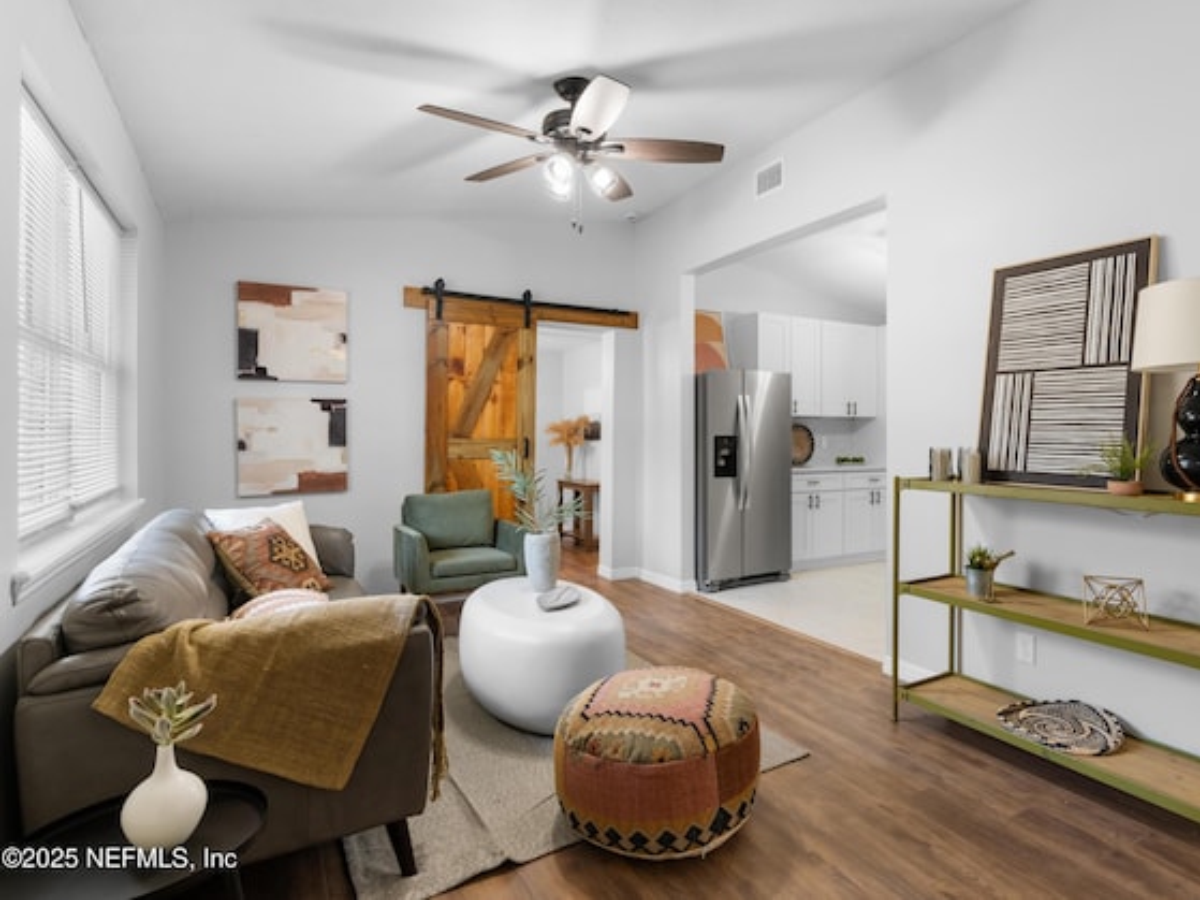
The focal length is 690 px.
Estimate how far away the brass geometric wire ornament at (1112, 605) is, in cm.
244.5
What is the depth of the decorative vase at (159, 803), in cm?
128.1
